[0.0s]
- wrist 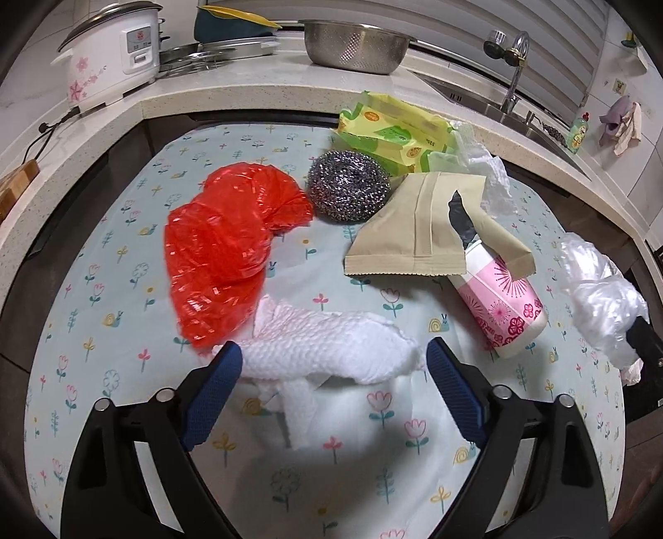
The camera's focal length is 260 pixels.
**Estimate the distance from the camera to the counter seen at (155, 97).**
Approx. 0.270 m

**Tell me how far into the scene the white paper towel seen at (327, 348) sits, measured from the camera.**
Approx. 0.112 m

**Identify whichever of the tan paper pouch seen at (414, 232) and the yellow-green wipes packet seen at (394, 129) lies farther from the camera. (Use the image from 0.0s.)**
The yellow-green wipes packet

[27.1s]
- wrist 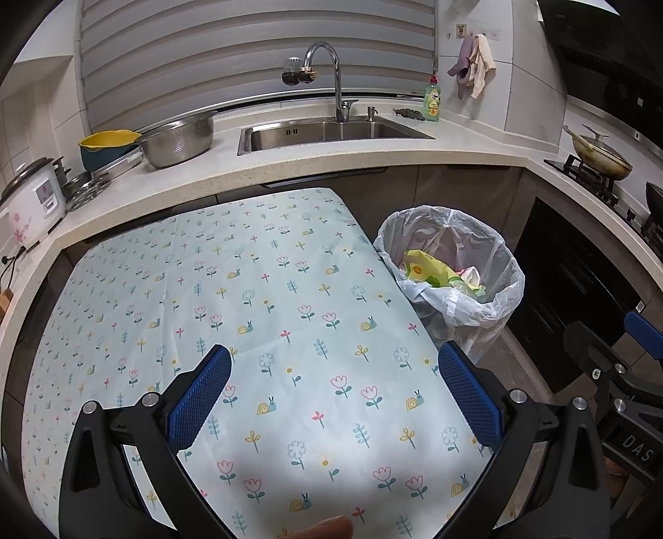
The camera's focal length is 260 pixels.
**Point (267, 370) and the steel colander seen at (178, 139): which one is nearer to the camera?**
Point (267, 370)

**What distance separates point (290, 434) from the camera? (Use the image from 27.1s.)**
Approx. 0.187 m

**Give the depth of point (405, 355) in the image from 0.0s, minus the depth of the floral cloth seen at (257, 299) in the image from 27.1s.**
-0.185 m

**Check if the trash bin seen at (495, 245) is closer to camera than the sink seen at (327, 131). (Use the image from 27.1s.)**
Yep

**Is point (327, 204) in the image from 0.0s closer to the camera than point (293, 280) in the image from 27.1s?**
Yep

